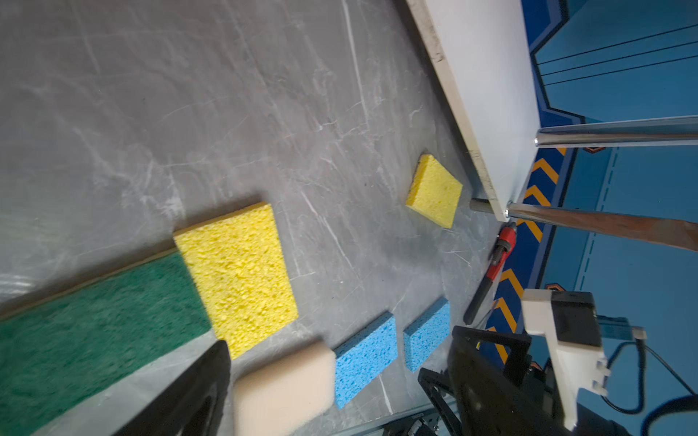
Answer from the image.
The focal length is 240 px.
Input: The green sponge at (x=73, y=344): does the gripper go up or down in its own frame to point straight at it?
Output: Down
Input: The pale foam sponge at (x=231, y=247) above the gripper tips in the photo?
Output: Yes
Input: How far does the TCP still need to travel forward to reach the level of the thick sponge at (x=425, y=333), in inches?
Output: 9.2 in
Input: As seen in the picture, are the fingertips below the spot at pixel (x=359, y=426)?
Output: No
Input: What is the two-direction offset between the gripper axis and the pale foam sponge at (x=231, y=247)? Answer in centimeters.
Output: 9.2 cm to the left, then 2.7 cm down
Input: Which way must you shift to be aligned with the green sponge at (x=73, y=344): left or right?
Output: Left
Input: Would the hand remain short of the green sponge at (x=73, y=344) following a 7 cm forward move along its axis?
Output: No
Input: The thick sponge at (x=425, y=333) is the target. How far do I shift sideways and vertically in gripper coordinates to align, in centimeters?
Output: 14.9 cm to the right, then 28.3 cm down
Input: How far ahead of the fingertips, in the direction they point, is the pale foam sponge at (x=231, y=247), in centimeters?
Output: 10.8 cm
